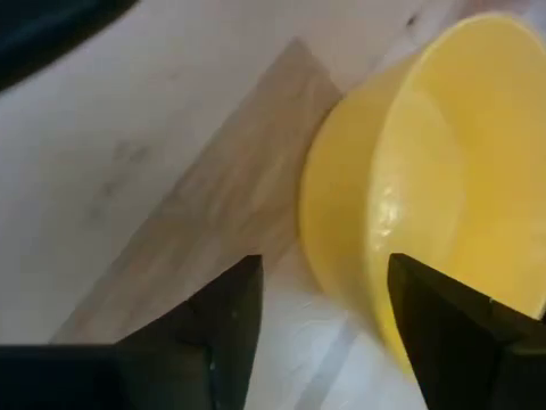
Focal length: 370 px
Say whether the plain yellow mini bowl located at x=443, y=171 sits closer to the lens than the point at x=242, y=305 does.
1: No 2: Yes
1
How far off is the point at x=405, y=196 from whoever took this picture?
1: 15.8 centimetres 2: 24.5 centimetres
1
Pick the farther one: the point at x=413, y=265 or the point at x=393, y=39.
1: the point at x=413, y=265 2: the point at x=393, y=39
2
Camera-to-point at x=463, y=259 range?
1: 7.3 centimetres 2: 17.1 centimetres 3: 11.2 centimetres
2
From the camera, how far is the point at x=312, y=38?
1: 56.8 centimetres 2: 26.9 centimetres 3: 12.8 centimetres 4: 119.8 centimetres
3
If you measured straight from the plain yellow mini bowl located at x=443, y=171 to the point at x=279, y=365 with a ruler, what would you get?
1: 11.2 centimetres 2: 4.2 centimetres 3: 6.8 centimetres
1
